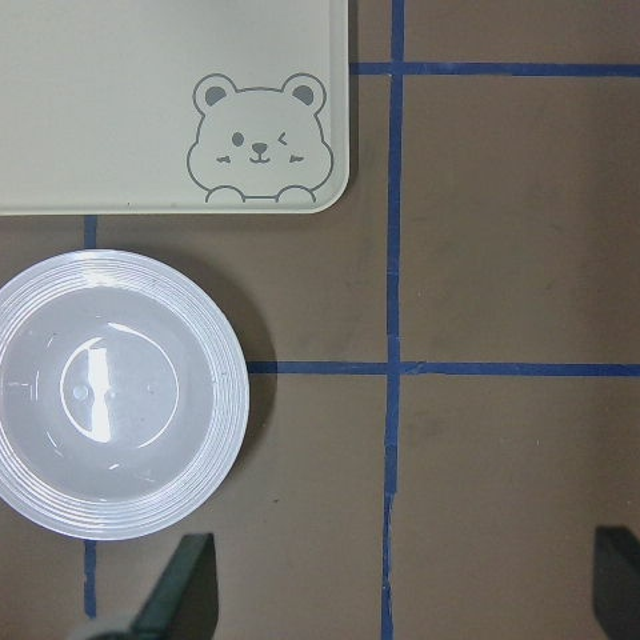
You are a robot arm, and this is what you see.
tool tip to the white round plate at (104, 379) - 402 mm
